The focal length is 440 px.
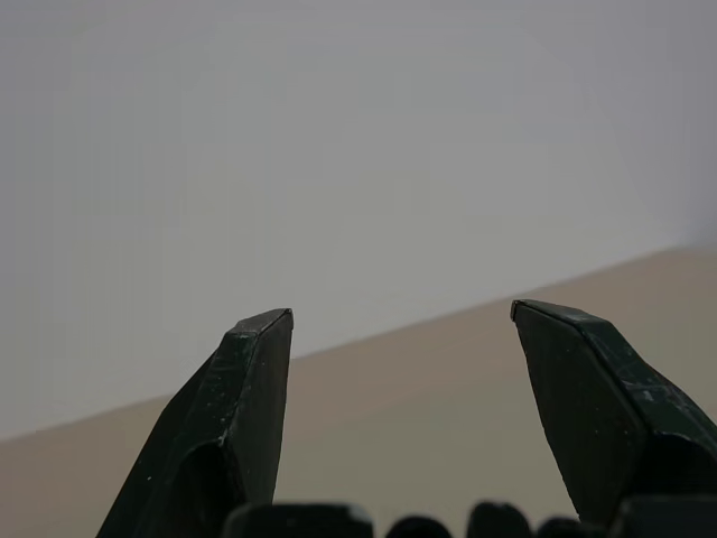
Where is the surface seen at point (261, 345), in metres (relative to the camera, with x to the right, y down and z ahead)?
(-0.017, 0.013, 0.076)

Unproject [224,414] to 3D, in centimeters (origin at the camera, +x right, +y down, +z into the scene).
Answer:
(-1.9, 2.0, 6.2)

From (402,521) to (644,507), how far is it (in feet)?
0.10

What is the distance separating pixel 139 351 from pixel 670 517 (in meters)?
0.59

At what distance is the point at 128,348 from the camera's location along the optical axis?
54.2 centimetres

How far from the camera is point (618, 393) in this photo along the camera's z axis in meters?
0.07

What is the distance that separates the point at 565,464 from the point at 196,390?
0.07m

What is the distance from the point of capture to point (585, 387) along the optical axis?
7.3 cm

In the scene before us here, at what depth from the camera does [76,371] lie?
0.53 meters

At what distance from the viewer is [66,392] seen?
1.757 ft

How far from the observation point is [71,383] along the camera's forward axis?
1.756 feet

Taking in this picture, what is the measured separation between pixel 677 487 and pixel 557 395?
0.080 feet

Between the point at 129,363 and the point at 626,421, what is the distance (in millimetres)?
589

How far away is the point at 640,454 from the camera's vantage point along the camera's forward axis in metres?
0.06

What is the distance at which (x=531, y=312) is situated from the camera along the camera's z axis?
9.7 centimetres

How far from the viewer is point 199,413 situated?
0.208 feet

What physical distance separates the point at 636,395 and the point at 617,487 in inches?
0.56

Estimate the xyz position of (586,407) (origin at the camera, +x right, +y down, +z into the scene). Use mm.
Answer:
(38, 23, 72)
